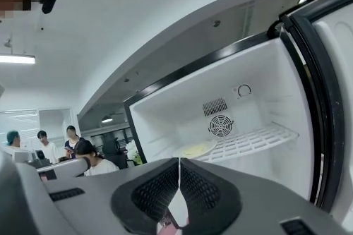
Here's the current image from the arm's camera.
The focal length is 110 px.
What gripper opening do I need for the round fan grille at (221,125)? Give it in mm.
roughly 83mm

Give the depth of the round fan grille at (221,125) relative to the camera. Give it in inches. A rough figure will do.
Estimated at 15in.

